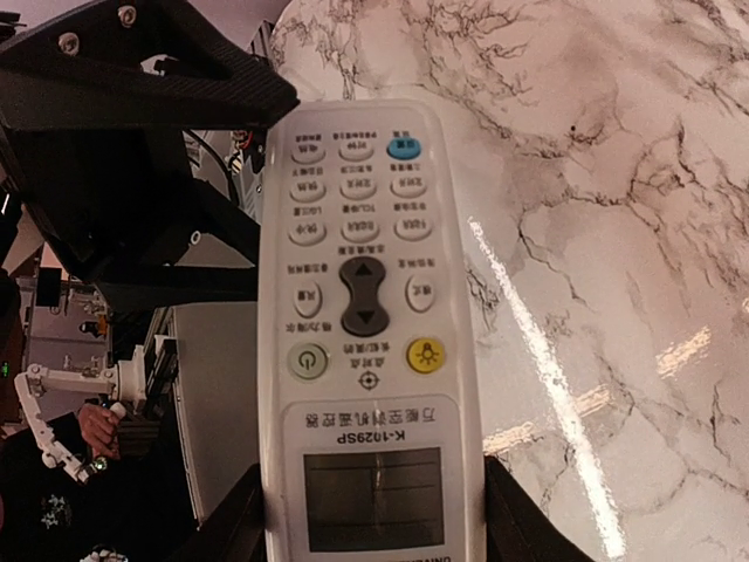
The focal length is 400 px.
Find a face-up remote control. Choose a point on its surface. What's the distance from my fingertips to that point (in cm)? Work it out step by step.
Where the fingertips would meet: at (374, 480), depth ≈ 9.4 cm
Face-up remote control: at (372, 457), depth ≈ 7.7 cm
Ahead = object depth − fingertip depth = 7.7 − 9.4 = -1.7 cm
Right of the fingertips ≈ -0.1 cm
Down from the fingertips ≈ -1.5 cm
Total distance = √(ahead² + right² + down²) = √((-1.7)² + (-0.1)² + (-1.5)²) = 2.3 cm
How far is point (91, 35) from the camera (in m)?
0.08
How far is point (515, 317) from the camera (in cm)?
19.6
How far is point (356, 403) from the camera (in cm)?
8.0
